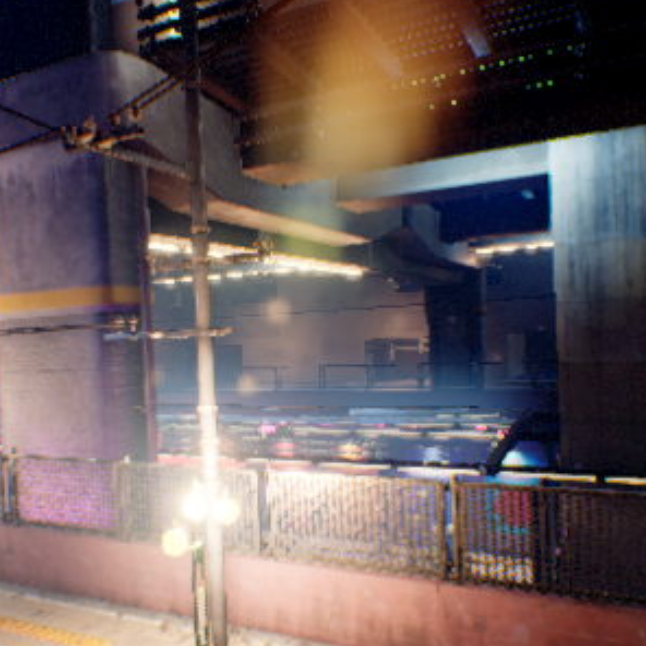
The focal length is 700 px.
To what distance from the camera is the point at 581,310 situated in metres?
18.3

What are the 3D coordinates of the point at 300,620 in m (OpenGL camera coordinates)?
(-0.34, -3.95, -9.07)

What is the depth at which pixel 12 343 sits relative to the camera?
1353 cm

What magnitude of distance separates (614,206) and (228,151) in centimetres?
955

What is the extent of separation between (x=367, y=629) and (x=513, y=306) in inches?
1750

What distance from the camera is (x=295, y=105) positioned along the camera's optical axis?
1510 cm

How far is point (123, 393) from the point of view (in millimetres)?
12858

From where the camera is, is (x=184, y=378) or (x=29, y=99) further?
(x=184, y=378)

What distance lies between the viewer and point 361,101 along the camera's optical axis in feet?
48.8

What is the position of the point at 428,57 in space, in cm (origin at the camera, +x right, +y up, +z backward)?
(200, 519, -1427)

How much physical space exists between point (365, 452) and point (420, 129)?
2139cm

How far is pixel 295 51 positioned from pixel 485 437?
40.0ft

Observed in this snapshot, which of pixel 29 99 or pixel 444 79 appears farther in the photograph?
pixel 444 79

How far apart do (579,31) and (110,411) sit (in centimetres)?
1075

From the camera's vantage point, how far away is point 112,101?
40.7 feet

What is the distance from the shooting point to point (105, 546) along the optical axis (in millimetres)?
10444

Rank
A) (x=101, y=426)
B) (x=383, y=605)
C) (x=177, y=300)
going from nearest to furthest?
(x=383, y=605) < (x=101, y=426) < (x=177, y=300)

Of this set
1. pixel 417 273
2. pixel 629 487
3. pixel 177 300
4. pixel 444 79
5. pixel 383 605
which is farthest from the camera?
pixel 177 300

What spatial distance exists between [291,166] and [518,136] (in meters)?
4.83

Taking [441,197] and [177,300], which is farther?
[177,300]

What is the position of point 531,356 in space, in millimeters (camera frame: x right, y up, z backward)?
(16408, -2842, -57876)

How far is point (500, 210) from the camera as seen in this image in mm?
30155

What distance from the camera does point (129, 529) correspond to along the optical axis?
10.2 meters
